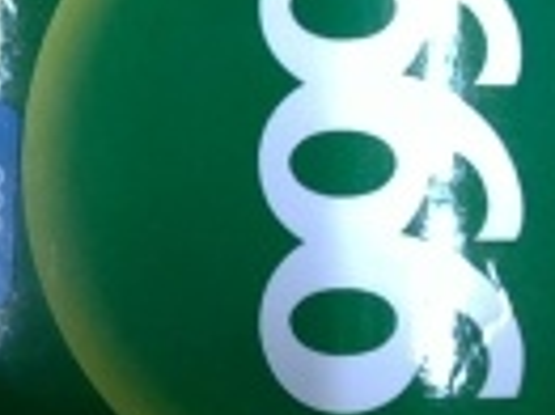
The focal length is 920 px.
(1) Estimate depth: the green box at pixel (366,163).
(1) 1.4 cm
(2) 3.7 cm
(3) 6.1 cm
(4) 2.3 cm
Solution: 3
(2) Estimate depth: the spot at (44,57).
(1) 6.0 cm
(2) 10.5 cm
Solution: 1
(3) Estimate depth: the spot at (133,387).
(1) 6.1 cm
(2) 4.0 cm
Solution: 1
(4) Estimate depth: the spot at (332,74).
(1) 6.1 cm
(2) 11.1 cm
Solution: 1
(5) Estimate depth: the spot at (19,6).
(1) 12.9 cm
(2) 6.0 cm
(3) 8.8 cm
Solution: 2
